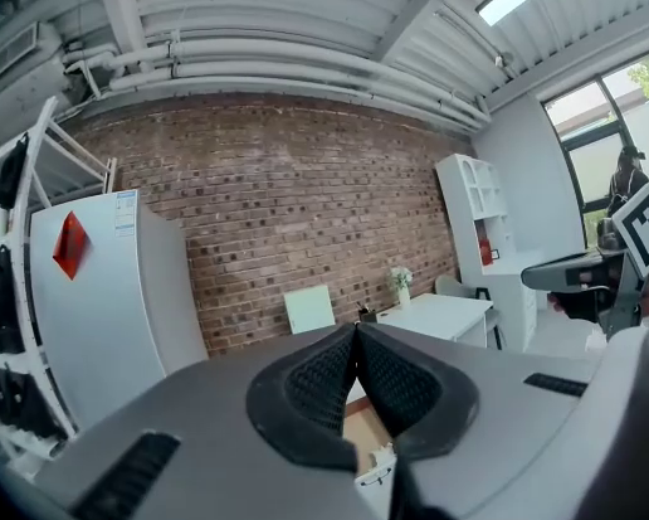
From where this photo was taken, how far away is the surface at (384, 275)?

136 centimetres

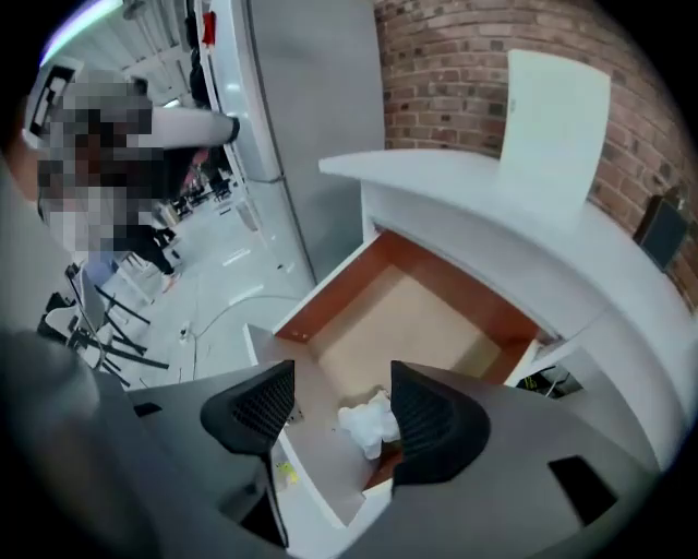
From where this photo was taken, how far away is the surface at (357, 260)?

29 centimetres

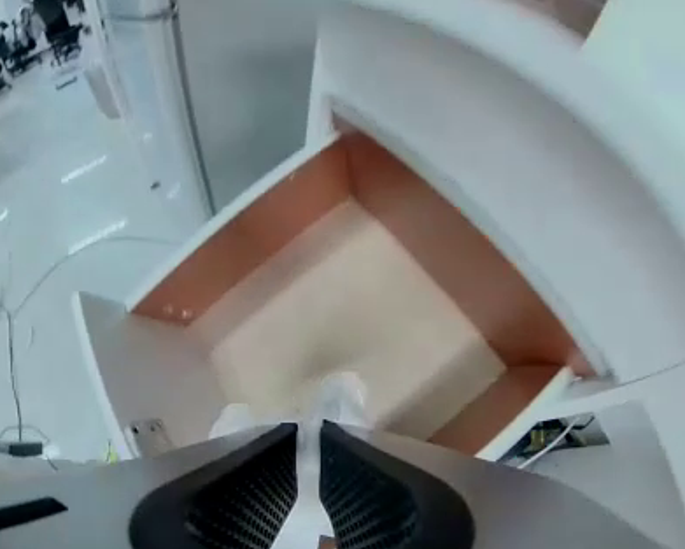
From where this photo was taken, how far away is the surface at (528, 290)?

17 centimetres

